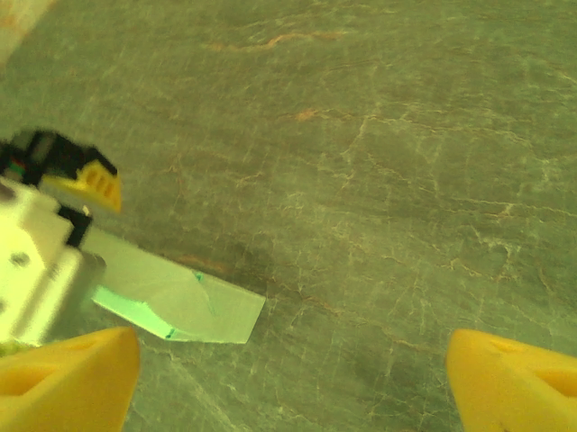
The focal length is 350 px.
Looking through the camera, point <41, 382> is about 6.6 cm away.
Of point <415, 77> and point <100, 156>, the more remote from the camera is point <415, 77>.
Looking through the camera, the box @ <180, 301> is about 20.1 cm away.
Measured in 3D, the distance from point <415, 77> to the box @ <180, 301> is 27.8 cm.
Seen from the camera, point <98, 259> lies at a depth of 16.3 cm.
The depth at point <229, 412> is 27.3 cm.
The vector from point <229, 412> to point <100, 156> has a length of 21.2 cm.
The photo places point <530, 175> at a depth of 26.3 cm.
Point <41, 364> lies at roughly 7.1 cm from the camera.
